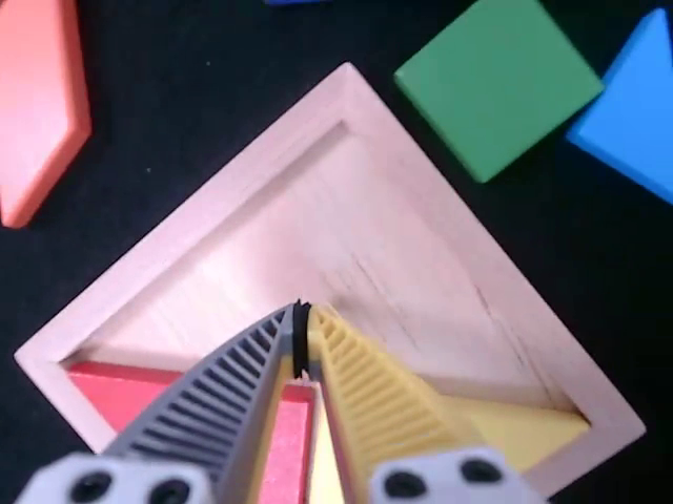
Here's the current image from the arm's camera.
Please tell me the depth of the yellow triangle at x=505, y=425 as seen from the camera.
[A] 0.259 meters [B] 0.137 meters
[B]
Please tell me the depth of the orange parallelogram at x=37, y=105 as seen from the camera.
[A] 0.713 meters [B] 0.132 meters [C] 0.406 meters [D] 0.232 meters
[B]
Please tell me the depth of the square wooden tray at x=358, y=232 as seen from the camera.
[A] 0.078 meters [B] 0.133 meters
[B]
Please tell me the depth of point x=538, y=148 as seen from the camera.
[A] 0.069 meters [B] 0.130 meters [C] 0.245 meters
[B]
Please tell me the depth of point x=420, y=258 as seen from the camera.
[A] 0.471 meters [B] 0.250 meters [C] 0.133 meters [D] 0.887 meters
[C]
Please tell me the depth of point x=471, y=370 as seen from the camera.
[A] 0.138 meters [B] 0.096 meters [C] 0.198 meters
[A]
